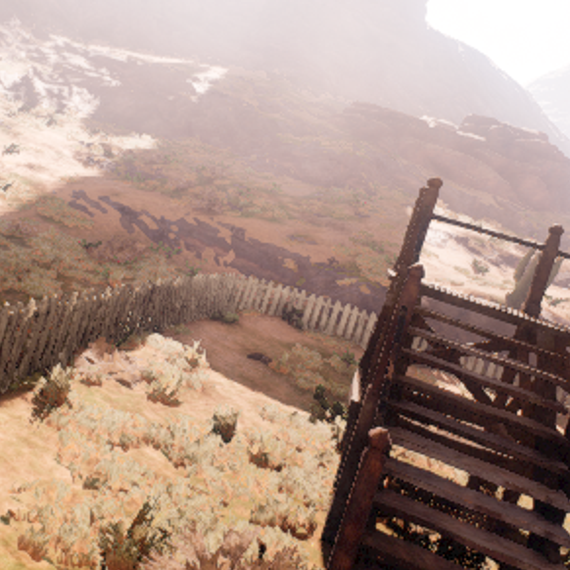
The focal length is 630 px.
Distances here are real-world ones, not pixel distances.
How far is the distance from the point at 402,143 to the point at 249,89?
47.5 feet

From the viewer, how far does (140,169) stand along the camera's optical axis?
30.9 meters

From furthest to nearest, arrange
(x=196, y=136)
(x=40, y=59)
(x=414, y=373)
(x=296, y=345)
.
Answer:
1. (x=40, y=59)
2. (x=196, y=136)
3. (x=414, y=373)
4. (x=296, y=345)

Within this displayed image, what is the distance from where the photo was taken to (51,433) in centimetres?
618

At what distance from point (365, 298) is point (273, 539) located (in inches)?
576

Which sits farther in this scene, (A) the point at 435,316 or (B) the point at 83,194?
(B) the point at 83,194

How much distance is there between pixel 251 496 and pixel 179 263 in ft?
51.4

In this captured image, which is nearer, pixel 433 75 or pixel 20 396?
pixel 20 396

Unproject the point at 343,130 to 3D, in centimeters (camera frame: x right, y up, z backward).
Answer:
(422, 1174, -4588)

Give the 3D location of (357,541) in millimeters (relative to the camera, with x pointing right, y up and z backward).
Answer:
(464, -1704, -4646)

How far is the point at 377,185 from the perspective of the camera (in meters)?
38.2

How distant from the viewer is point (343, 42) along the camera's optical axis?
66.6 m

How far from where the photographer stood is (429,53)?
72446 millimetres

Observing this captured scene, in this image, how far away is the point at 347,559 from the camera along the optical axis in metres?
4.67

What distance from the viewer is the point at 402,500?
5378 mm

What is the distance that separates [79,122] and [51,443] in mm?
35812

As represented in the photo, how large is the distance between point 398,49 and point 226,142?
3657cm

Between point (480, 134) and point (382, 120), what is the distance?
8.92 m

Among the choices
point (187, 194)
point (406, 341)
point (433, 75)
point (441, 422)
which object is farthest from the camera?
point (433, 75)

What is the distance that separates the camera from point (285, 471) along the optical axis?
22.8 feet

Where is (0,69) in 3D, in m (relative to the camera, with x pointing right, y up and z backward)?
(-20.00, 15.22, -40.70)

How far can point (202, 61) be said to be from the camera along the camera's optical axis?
57.1 metres

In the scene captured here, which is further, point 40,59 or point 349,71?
point 349,71
